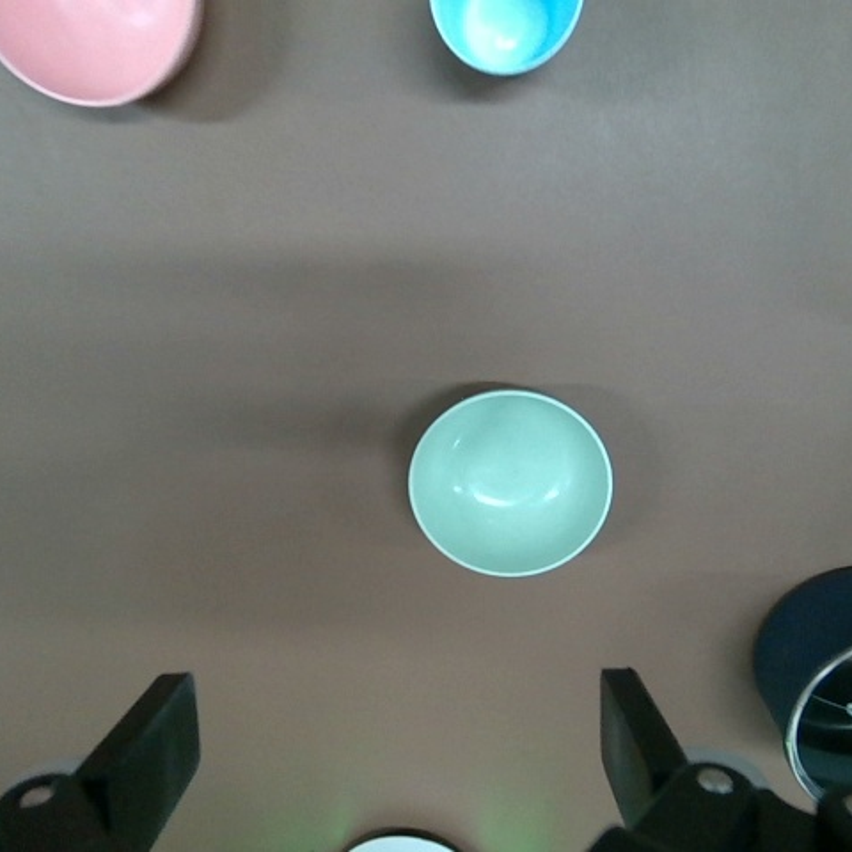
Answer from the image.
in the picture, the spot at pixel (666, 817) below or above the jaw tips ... below
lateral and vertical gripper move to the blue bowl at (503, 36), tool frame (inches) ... right: 2 and up: 10
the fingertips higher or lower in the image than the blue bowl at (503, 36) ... lower
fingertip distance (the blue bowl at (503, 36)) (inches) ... 15
